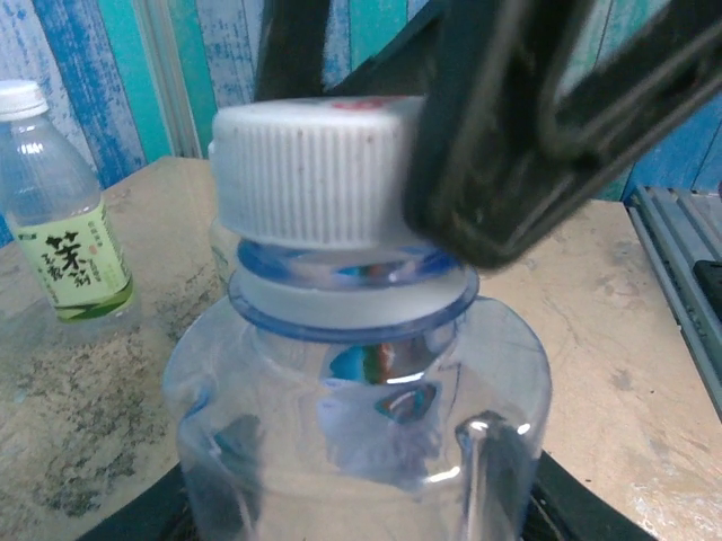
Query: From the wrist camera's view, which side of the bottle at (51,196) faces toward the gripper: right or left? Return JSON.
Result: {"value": "right"}
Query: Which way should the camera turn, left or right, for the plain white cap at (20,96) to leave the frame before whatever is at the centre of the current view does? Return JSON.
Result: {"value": "right"}
